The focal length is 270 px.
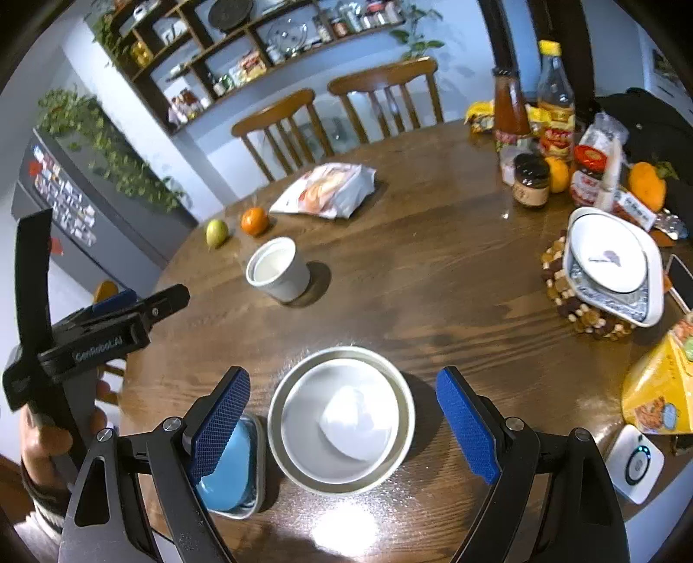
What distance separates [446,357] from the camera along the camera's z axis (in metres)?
0.269

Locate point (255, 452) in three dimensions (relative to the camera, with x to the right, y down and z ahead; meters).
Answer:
(-0.102, 0.180, 0.257)

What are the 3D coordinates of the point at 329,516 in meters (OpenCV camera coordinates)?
(-0.016, 0.234, 0.214)

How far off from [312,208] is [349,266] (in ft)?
0.483

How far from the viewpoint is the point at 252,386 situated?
34.4 cm

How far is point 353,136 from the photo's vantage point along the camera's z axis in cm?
131.7

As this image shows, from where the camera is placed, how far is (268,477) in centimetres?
26.0

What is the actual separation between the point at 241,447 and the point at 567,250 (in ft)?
1.450

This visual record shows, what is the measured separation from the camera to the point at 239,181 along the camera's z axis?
4.894 feet

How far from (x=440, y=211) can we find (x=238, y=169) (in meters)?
1.458

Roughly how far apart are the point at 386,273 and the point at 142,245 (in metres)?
1.365

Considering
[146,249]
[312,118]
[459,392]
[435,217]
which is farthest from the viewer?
[146,249]

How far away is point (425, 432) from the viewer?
9.22 inches

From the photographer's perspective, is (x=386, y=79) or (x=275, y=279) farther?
(x=386, y=79)

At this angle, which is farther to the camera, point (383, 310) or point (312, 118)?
point (312, 118)

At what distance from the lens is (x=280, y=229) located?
1.733 feet

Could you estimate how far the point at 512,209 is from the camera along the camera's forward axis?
0.334 meters

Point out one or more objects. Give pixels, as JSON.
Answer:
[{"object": "yellow carton", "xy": [658, 386]}]
